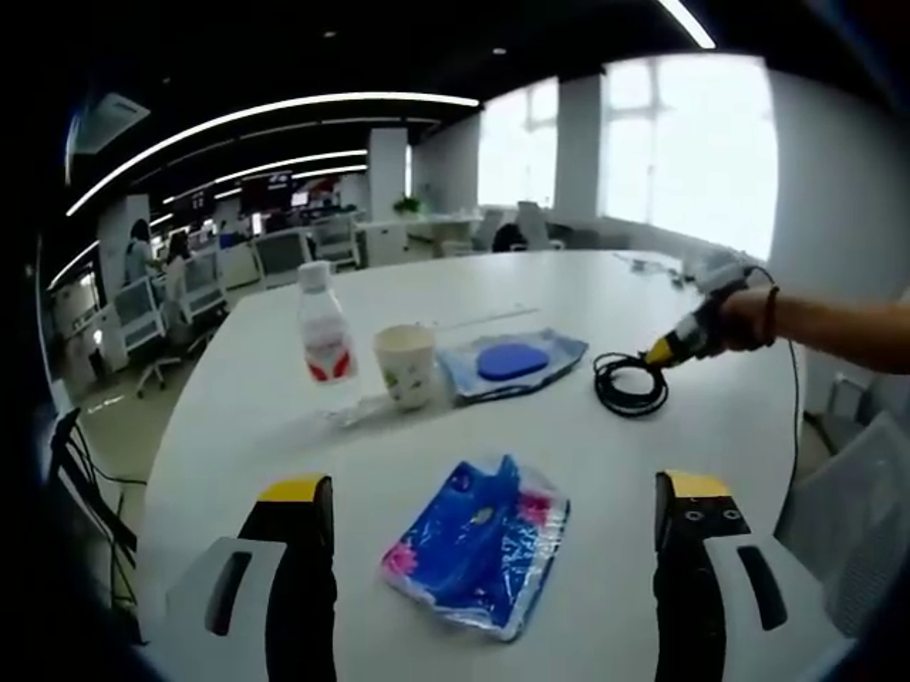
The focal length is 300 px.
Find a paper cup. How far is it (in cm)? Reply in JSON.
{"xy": [413, 375], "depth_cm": 31.5}
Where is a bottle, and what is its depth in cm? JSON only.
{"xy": [327, 340], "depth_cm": 25.7}
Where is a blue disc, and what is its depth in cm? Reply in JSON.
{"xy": [509, 361], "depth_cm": 41.7}
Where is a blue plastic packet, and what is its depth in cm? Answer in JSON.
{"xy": [475, 554], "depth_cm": 17.3}
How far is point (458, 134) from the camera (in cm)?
431.8
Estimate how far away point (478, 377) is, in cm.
38.8
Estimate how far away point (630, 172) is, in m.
2.20
